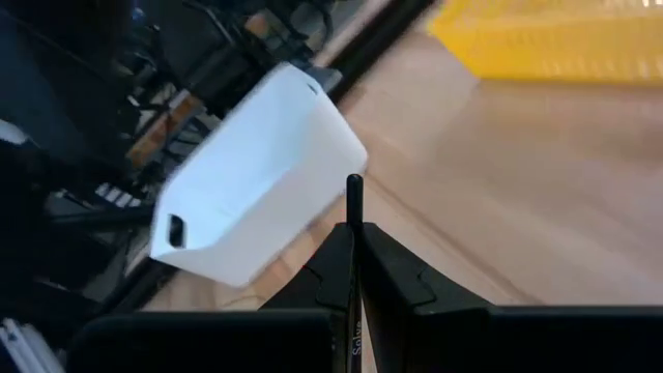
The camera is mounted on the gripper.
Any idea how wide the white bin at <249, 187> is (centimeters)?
18.0 cm
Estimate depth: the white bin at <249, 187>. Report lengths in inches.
15.3 in
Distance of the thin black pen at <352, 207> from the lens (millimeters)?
106 mm
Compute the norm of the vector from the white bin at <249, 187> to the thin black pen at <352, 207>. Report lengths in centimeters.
30.0 cm
